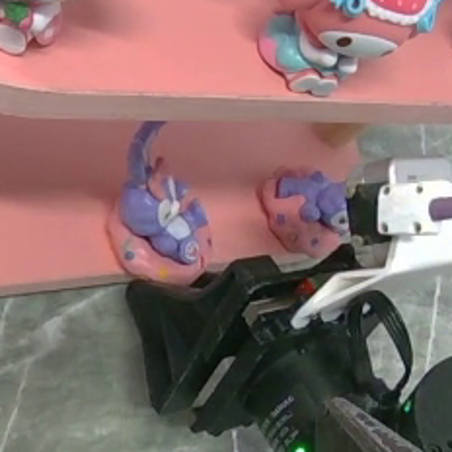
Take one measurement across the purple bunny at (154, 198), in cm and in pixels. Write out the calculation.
Real size: about 6.8 cm
Edge pixels: (131, 146), (184, 263)
Apparent size = sqrt((184 - 131)^2 + (263 - 146)^2) = 128 px
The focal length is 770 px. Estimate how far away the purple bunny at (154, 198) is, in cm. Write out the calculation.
Depth = focal length * real size / apparent size = 770 * 6.8 / 128 = 40.9 cm
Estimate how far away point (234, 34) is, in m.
0.278
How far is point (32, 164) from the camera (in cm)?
41.8
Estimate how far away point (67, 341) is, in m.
0.421
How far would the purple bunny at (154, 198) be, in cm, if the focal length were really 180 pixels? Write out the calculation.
Depth = focal length * real size / apparent size = 180 * 6.8 / 128 = 9.6 cm
